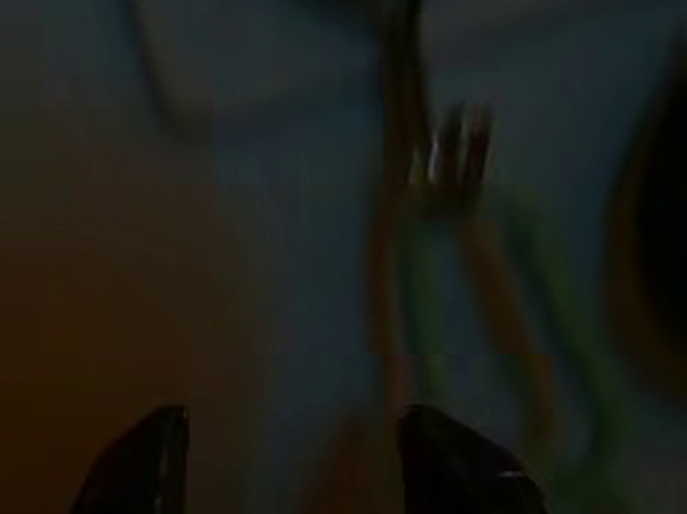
[INFO] distance from camera to the spot at pixel <547, 78>: 4 inches.
[INFO] spatial distance the spot at pixel <547, 78> to the spot at pixel <525, 302>: 1 inch.
[INFO] the spot at pixel <408, 254> camera distance: 4 inches.
